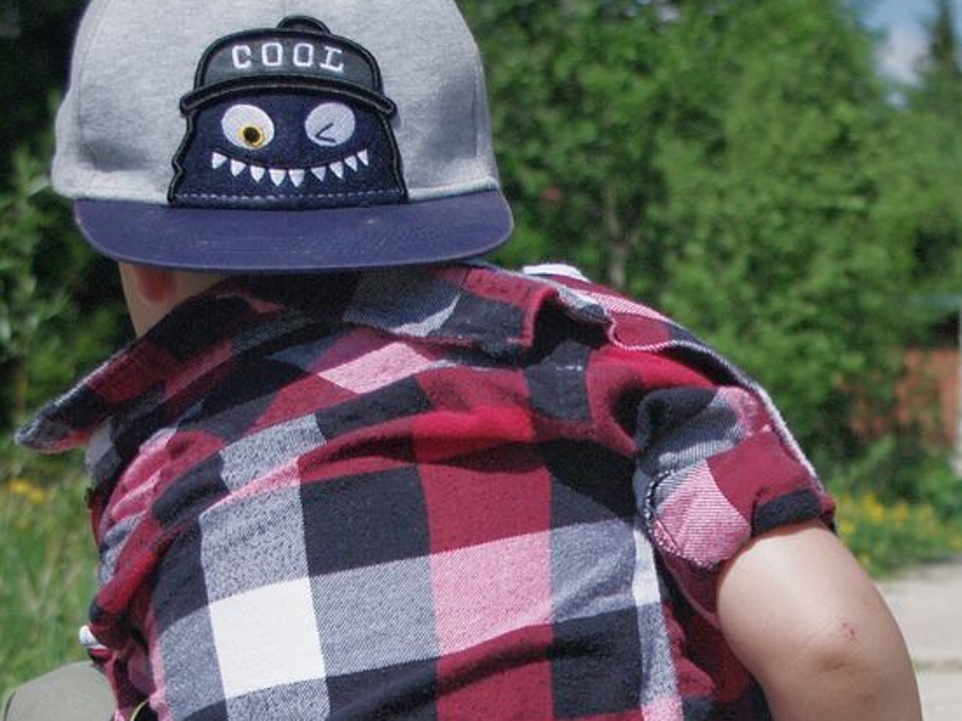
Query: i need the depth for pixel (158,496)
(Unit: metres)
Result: 1.32 metres
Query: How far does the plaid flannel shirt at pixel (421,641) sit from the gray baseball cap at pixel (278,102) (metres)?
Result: 0.21 metres
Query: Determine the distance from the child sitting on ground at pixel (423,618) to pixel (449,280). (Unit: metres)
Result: 0.14 metres
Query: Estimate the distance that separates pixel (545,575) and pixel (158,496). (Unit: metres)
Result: 0.15 metres
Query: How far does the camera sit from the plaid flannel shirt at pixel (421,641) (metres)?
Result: 1.29 metres
